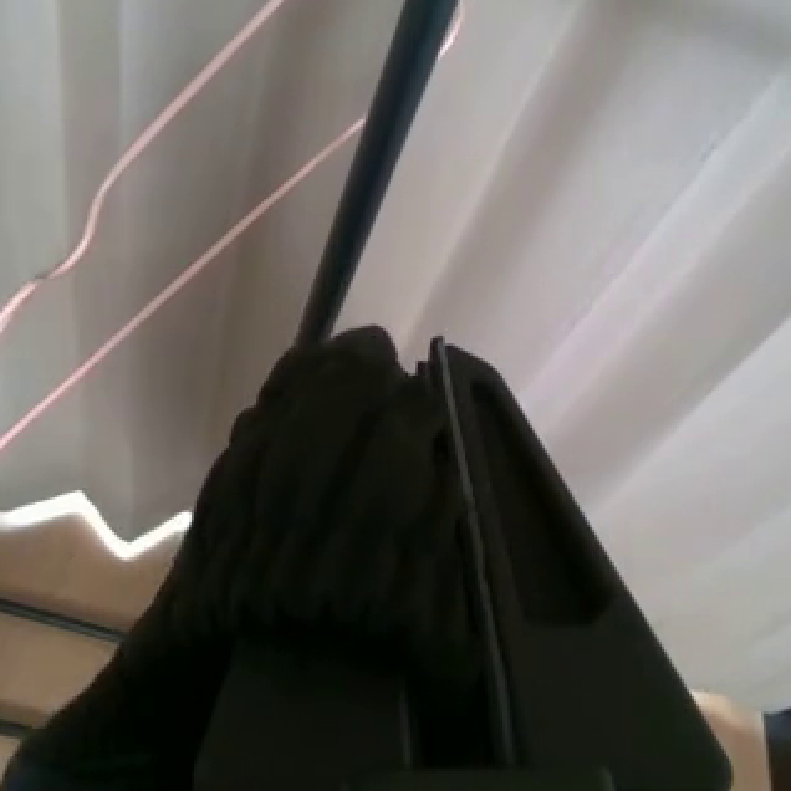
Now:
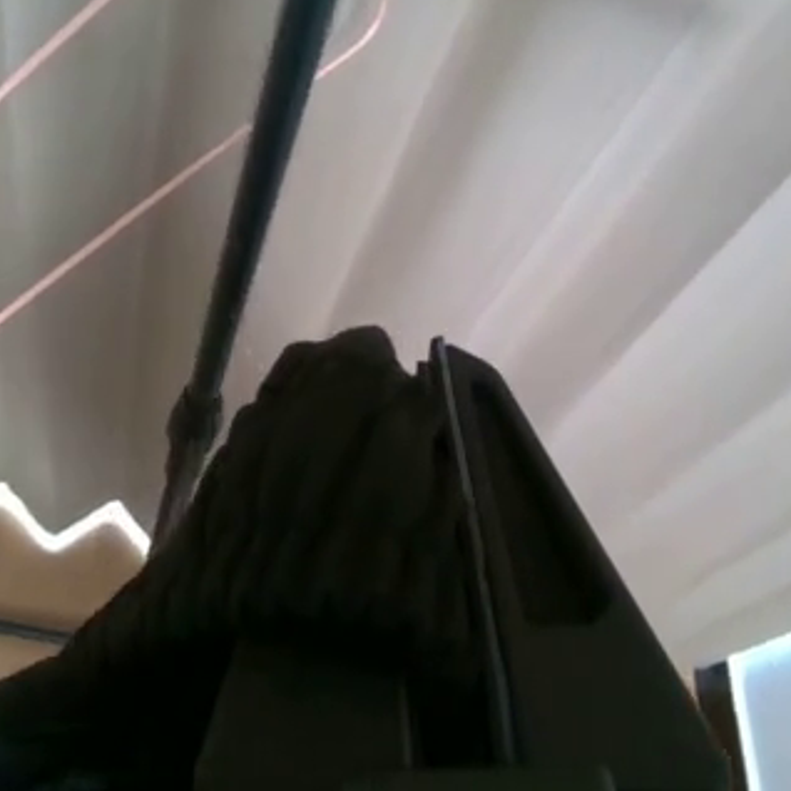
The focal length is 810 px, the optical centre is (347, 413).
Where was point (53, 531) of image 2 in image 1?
[127, 539]
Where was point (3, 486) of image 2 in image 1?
[80, 494]
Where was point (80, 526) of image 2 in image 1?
[153, 535]
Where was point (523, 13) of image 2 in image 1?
[618, 48]
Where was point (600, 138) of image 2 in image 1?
[690, 171]
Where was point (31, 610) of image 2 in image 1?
[101, 611]
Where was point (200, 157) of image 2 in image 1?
[293, 181]
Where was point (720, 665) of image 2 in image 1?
out of view
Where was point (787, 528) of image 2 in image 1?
out of view
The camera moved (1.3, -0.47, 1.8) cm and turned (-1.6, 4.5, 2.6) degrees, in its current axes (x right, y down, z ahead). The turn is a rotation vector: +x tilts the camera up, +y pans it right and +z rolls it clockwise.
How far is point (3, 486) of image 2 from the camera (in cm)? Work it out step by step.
In image 1: (80, 494)
Lens distortion: small
With the camera's turn undone = (80, 494) rotated by (1.6, -4.5, -2.6) degrees = (12, 487)
Disparity in x = 12 − 3 = 9 px, too small to triangulate
Estimated depth ≈ 126.9 cm
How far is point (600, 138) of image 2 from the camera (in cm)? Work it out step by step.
In image 1: (690, 171)
Lens distortion: small
With the camera's turn undone = (690, 171) rotated by (1.6, -4.5, -2.6) degrees = (608, 140)
Disparity in x = 608 − 600 = 8 px, too small to triangulate
Estimated depth ≈ 62.8 cm
